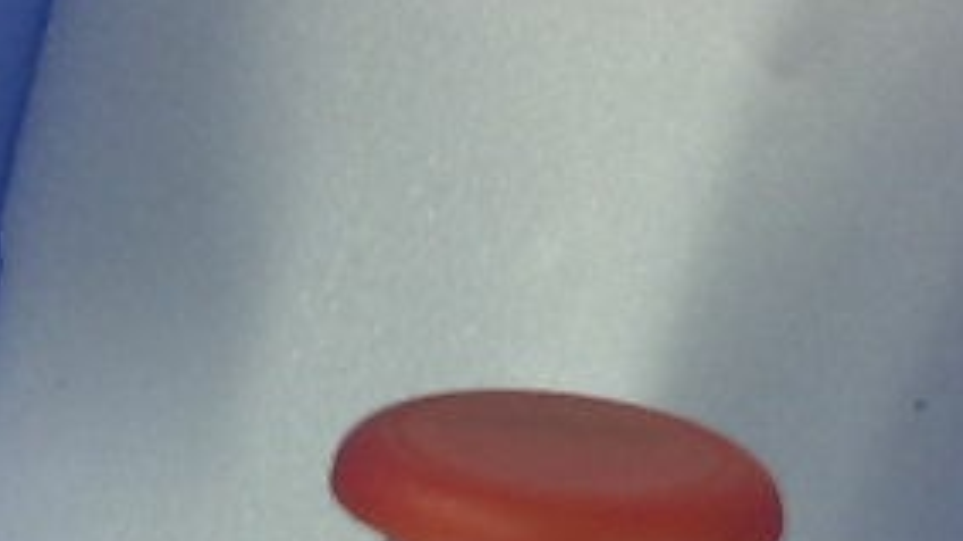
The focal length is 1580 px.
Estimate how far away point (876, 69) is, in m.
0.231
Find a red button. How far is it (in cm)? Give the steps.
Position in the image: (522, 491)
Endpoints: (335, 489), (777, 489)
Size in the image = 777 - 335 = 442 px
Physical size: about 4.1 cm
Distance from the camera = focal length * physical size / size in the image = 1580 * 4.1 / 442 = 14.7 cm
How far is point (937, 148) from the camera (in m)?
0.233
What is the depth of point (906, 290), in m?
0.237
